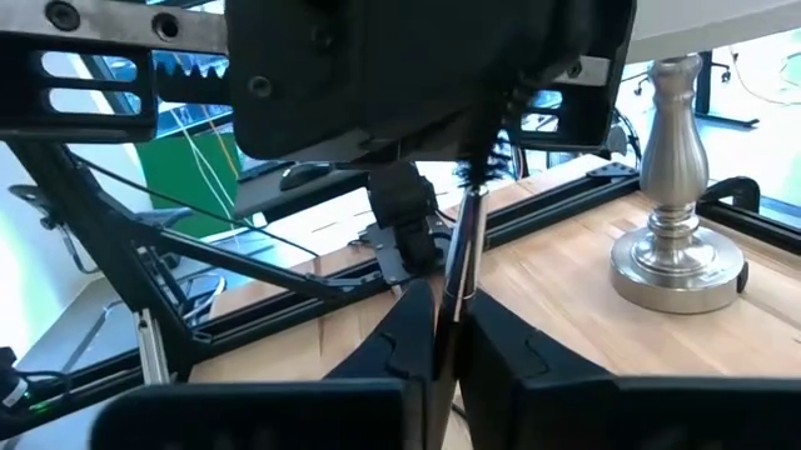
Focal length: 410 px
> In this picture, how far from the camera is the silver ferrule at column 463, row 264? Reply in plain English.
Measured from the camera, the silver ferrule at column 463, row 264 is 8.7 cm away.
